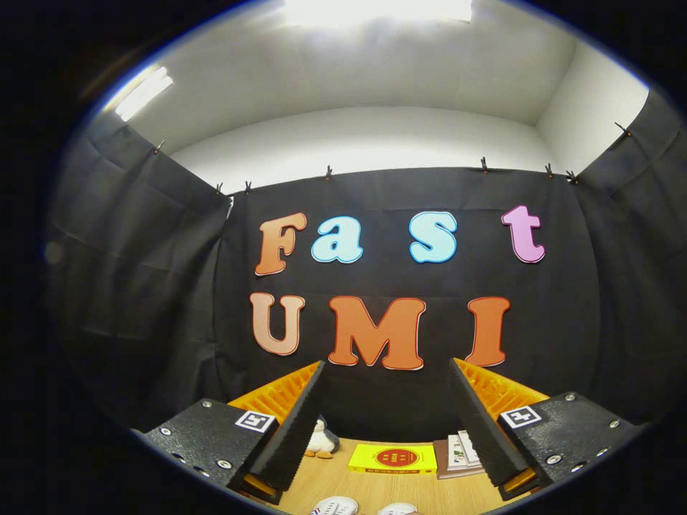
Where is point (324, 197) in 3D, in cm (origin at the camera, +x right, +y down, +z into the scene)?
(-10.6, -35.7, 118.0)

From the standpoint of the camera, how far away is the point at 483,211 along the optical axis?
0.869 metres

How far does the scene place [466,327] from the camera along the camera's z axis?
2.464 feet

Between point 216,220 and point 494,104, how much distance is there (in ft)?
9.191

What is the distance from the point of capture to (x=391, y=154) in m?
1.671

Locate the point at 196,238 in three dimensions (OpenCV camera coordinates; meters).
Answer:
(-0.895, -0.137, 1.213)

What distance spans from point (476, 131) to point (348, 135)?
47.30 inches

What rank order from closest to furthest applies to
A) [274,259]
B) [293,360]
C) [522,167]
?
[293,360]
[274,259]
[522,167]

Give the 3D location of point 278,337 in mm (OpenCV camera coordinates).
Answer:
(-323, 427, 1026)

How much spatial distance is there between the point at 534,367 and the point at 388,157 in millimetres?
1810

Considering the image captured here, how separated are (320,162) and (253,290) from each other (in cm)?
125.3

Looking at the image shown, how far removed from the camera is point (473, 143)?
1.587 m

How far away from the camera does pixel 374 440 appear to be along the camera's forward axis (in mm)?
697

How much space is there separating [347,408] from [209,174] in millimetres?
2569

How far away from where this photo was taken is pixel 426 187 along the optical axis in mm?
999

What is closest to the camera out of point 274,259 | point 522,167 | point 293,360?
point 293,360

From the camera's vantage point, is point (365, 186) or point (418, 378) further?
point (365, 186)

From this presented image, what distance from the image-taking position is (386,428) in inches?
27.96

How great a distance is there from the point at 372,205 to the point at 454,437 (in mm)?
1162

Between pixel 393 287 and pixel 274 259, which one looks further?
pixel 274 259

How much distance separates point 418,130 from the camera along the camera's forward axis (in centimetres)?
172.9

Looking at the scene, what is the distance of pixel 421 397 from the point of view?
71.8 cm

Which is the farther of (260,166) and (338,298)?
(260,166)
